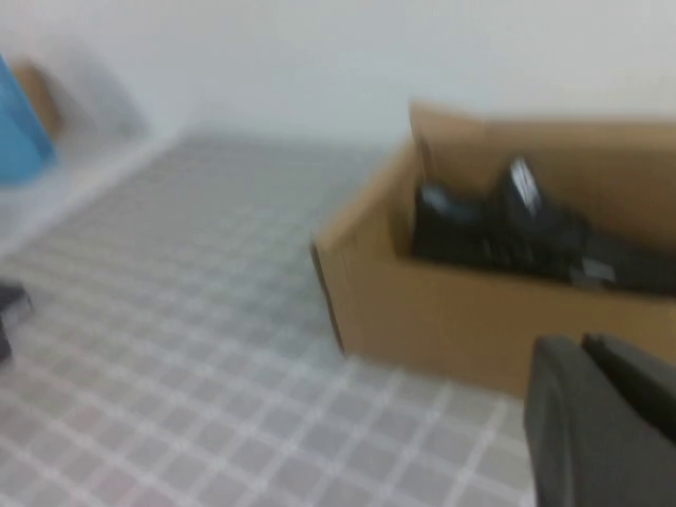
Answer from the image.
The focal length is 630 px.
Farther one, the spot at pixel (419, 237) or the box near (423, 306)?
It's the spot at pixel (419, 237).
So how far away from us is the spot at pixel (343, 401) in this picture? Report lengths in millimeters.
Approximately 569 millimeters.
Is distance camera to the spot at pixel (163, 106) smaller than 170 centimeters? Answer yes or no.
Yes
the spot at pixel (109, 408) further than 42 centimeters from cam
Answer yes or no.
Yes
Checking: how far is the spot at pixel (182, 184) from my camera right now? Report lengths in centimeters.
107.1 centimeters, roughly.
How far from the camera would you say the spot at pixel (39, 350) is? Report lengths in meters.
Depth: 0.751 meters.
